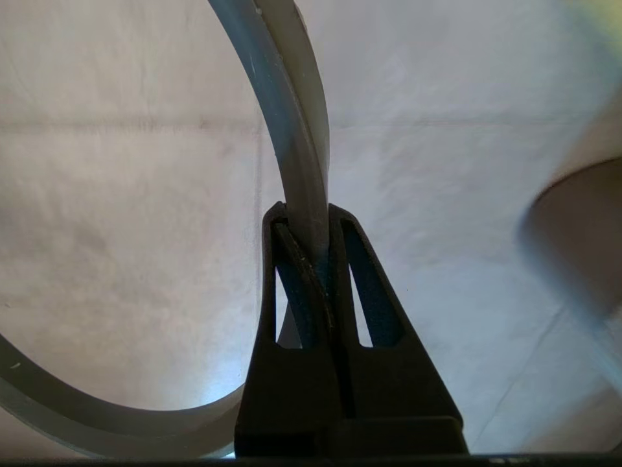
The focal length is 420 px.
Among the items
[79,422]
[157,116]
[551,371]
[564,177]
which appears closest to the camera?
[79,422]

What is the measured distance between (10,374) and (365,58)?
10.10 inches

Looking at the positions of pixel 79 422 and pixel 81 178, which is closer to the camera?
pixel 79 422

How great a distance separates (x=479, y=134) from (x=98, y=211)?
0.869 feet

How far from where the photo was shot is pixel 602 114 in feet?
0.968

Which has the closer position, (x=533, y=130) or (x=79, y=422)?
(x=79, y=422)

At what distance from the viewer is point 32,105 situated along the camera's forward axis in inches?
8.80

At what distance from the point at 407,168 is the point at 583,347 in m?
0.360

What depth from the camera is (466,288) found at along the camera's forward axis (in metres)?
0.391

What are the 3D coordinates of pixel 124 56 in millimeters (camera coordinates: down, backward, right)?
(-96, -219, -102)

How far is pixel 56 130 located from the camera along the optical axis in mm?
234

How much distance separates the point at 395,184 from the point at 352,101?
0.074 metres

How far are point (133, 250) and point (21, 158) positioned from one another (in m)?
0.093

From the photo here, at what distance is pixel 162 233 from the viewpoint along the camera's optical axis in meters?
0.293

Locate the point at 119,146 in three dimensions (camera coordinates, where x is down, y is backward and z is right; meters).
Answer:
(-0.054, -0.248, -0.119)

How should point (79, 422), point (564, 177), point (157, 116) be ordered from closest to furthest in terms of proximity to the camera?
1. point (79, 422)
2. point (157, 116)
3. point (564, 177)

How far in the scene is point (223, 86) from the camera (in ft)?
0.783

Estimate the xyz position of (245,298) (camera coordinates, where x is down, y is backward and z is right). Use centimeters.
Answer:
(5.5, -34.9, -5.6)

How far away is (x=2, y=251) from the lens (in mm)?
274

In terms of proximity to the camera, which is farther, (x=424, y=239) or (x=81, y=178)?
(x=424, y=239)

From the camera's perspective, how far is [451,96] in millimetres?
268

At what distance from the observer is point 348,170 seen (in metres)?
0.290

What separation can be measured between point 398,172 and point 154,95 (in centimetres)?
16.8
